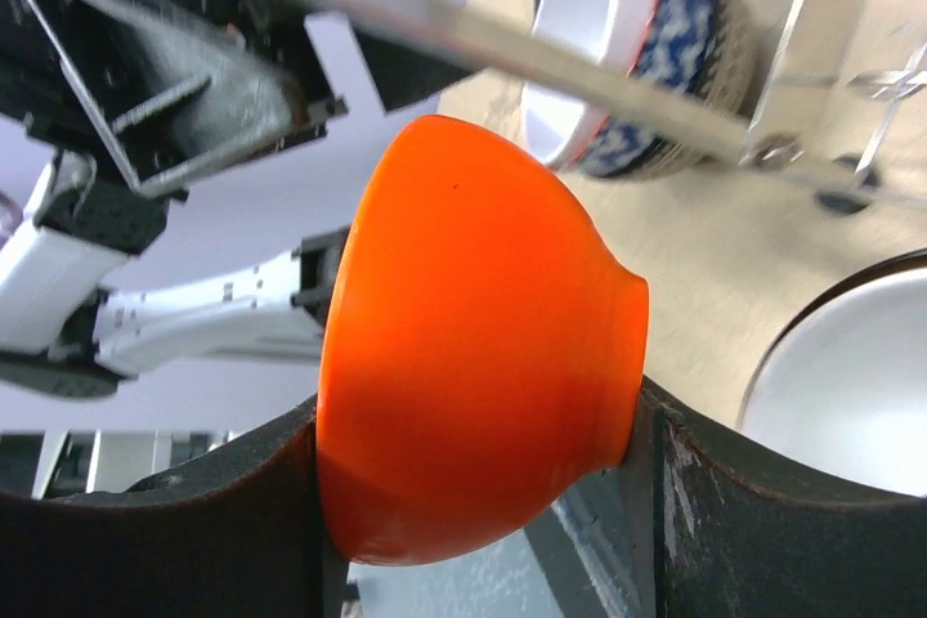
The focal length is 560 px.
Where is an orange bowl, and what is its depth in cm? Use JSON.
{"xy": [484, 340], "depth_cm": 9.7}
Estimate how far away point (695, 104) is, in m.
0.17
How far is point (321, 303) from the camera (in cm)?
45.8
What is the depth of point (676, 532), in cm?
9.0
